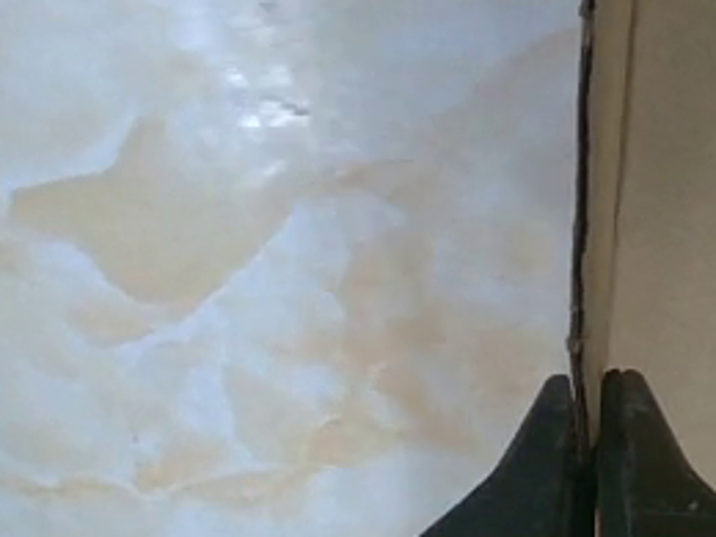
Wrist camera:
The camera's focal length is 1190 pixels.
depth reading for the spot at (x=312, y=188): 18 centimeters.
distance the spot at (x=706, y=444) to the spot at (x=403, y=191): 7 centimeters.
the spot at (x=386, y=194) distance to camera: 17 centimeters.
